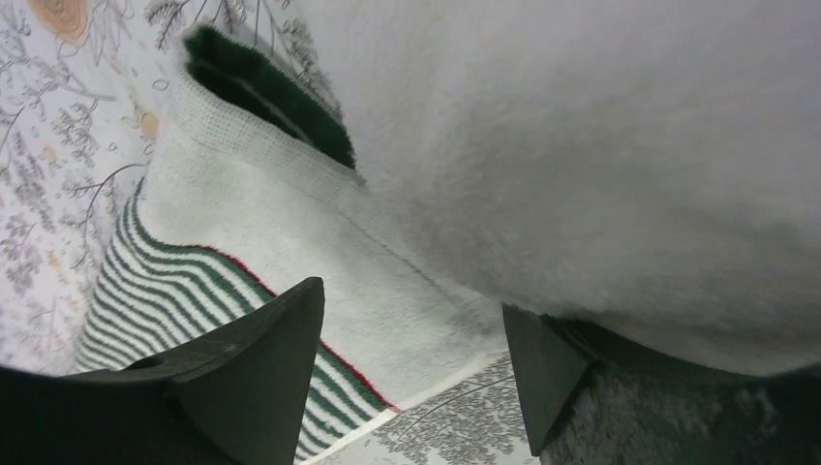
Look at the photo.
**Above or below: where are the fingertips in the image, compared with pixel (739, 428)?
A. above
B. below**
A

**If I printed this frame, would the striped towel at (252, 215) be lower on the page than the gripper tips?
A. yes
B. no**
B

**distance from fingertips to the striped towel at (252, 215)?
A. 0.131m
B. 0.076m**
B

